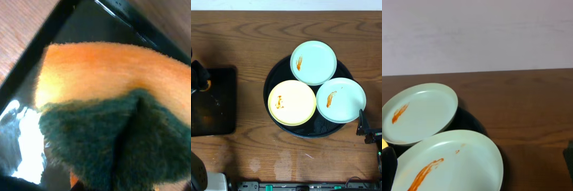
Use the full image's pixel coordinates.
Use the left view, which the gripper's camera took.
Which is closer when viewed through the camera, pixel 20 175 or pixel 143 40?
pixel 143 40

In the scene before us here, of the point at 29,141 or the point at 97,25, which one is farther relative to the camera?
the point at 29,141

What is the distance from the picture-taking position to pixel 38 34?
182 mm

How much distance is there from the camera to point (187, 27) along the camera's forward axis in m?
0.225

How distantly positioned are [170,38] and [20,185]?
27.7cm

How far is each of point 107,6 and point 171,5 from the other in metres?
0.084

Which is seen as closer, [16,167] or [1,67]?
[1,67]

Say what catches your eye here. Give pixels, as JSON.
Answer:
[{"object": "sponge", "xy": [134, 100]}]

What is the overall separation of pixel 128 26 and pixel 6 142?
21.0 centimetres

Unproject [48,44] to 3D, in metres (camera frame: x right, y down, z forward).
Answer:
(-0.055, -0.059, 0.215)

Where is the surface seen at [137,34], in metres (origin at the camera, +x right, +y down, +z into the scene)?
(0.052, -0.076, 0.219)

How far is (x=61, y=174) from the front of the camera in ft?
0.808

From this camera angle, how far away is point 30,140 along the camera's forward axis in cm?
23.5

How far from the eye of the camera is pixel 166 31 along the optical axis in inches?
8.82

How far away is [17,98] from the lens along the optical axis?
0.737 ft

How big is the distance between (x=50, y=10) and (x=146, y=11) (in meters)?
0.116

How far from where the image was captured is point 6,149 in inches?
9.26

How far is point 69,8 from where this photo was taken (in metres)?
0.203
